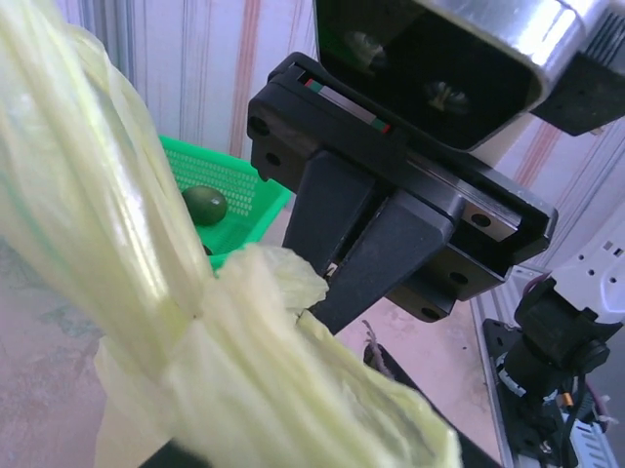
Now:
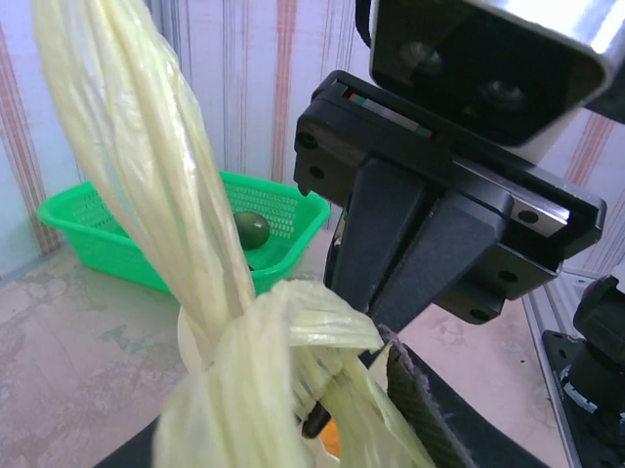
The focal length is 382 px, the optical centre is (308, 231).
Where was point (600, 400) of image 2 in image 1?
[528, 385]
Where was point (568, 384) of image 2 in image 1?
[503, 371]
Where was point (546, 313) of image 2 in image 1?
[488, 303]
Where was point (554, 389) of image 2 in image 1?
[490, 375]
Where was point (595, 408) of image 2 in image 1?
[524, 392]
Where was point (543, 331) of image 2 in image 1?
[484, 320]
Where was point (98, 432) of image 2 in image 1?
[37, 425]
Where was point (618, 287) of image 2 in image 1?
[555, 288]
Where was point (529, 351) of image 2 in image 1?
[471, 338]
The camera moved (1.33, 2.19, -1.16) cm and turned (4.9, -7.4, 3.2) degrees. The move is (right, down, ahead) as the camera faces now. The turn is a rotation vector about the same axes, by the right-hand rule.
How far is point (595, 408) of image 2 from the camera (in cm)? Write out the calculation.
In image 1: (524, 392)
Lens distortion: small
Without the rotation = (524, 392) rotated by (-4.9, 7.4, -3.2) degrees = (617, 434)
Shift in y = 434 - 408 = 26 px
Pixels from centre = 434 - 231 = 203 px
Depth = (focal length × move down - pixels from centre × move ahead) / shift = (382 × 2.19 - 203 × (-1.16)) / 26 = (836.58 - (-235.48)) / 26 = 1072.06 / 26 = 41.2 cm
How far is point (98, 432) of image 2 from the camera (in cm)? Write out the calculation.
In image 1: (37, 425)
Lens distortion: small
Without the rotation = (37, 425) rotated by (-4.9, 7.4, -3.2) degrees = (106, 464)
Shift in y = 464 - 432 = 32 px
Pixels from centre = 464 - 231 = 233 px
Depth = (focal length × move down - pixels from centre × move ahead) / shift = (382 × 2.19 - 233 × (-1.16)) / 32 = (836.58 - (-270.28)) / 32 = 1106.86 / 32 = 34.6 cm
